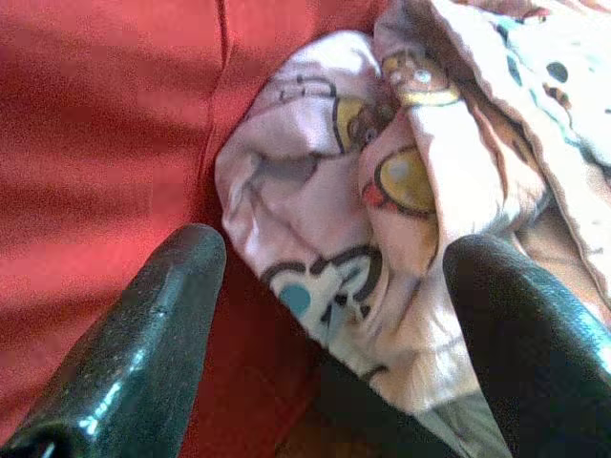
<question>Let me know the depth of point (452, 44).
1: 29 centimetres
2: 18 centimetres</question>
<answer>1</answer>
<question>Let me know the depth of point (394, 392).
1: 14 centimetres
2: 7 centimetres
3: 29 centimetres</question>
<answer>3</answer>
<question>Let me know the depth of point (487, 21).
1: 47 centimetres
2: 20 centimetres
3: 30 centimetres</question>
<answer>3</answer>
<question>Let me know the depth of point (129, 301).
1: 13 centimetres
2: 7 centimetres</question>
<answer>2</answer>
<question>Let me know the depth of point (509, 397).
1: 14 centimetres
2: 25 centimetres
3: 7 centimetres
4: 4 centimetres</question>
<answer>3</answer>
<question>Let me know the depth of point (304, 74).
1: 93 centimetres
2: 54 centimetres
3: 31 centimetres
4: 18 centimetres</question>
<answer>3</answer>
